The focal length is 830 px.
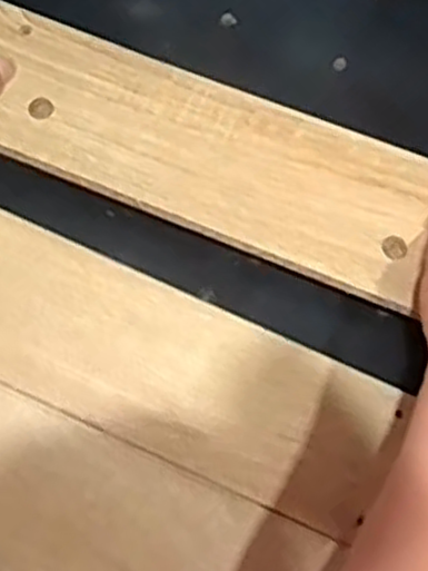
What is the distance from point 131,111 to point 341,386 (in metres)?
0.20

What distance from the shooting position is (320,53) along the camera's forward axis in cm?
56.4

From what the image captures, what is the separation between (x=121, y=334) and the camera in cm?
47.2

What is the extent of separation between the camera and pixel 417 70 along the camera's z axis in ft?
1.85

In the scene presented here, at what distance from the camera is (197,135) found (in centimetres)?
49.3

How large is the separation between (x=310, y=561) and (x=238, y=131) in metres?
0.24

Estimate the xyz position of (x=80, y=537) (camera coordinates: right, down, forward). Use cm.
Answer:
(-7.1, 13.3, 44.4)

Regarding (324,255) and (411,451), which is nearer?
(411,451)

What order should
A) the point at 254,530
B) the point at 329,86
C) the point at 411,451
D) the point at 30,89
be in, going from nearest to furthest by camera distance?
the point at 411,451 < the point at 254,530 < the point at 30,89 < the point at 329,86

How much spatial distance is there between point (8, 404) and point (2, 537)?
69 millimetres

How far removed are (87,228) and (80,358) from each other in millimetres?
85

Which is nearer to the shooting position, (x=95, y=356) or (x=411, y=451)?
(x=411, y=451)

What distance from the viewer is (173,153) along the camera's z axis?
1.601 feet

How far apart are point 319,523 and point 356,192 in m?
0.19

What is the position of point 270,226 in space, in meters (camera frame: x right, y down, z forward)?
(0.033, -0.034, 0.481)

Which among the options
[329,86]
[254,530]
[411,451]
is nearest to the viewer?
[411,451]

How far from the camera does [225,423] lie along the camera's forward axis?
1.509ft

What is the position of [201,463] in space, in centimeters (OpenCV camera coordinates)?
(-0.7, 9.6, 45.5)

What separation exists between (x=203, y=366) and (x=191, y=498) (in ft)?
0.23

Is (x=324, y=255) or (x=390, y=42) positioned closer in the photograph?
(x=324, y=255)

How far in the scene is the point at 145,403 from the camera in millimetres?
461

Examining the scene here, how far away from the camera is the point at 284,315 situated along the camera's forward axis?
50.7 cm

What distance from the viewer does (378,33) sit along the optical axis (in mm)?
571
